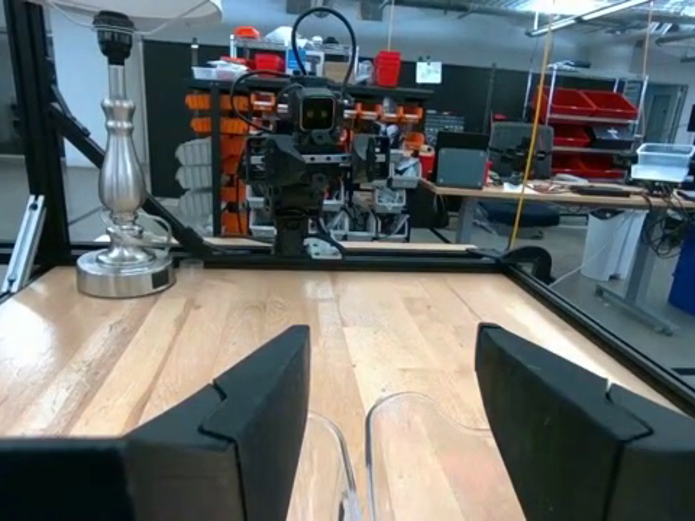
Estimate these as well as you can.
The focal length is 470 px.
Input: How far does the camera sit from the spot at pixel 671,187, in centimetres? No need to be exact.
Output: Maybe 244 centimetres.
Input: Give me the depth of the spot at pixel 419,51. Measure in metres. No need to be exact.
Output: It's about 4.85 metres away.
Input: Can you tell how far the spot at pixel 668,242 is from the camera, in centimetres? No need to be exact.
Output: 292 centimetres, roughly.
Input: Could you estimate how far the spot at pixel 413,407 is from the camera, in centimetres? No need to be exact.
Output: About 41 centimetres from the camera.
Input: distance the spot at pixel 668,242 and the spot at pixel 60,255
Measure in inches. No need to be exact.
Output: It comes to 130 inches.
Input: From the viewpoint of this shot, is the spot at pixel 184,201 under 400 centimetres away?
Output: yes
